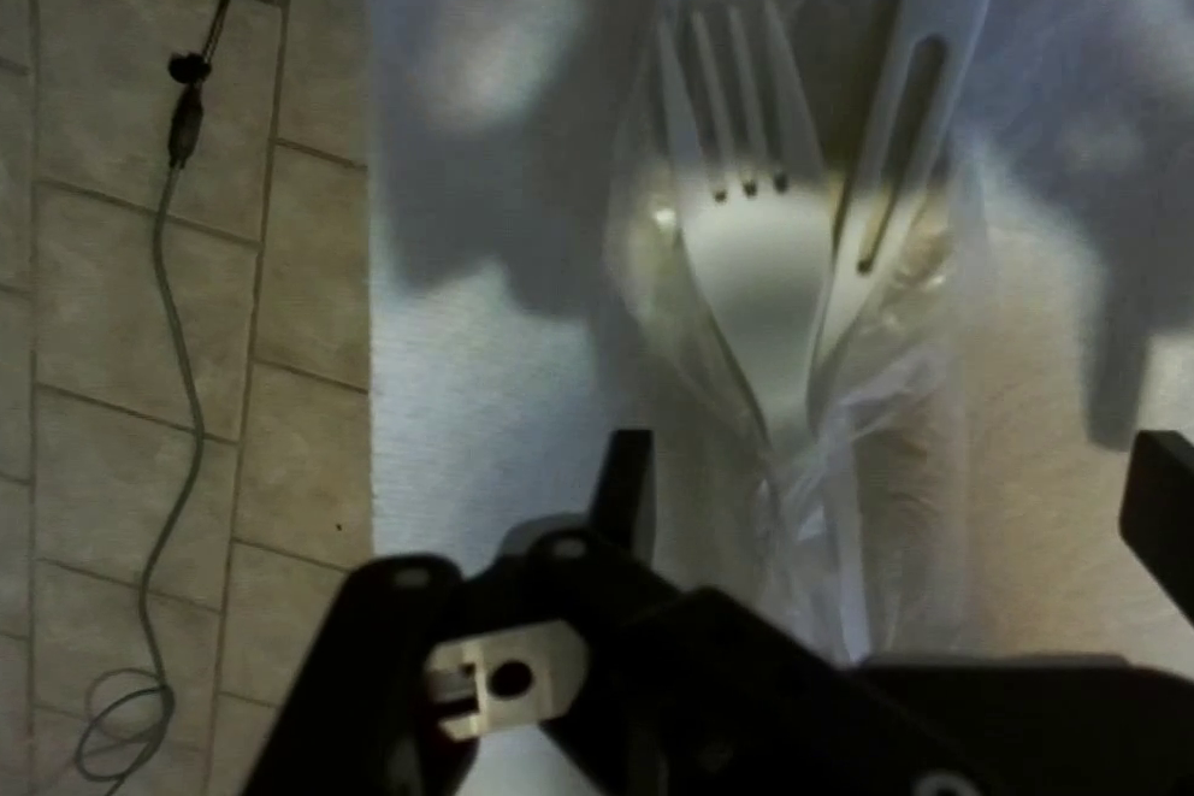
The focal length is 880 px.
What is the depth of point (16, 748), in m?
1.50
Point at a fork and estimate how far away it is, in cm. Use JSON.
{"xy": [755, 210], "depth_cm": 14.4}
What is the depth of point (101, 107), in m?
1.09
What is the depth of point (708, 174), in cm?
14.2
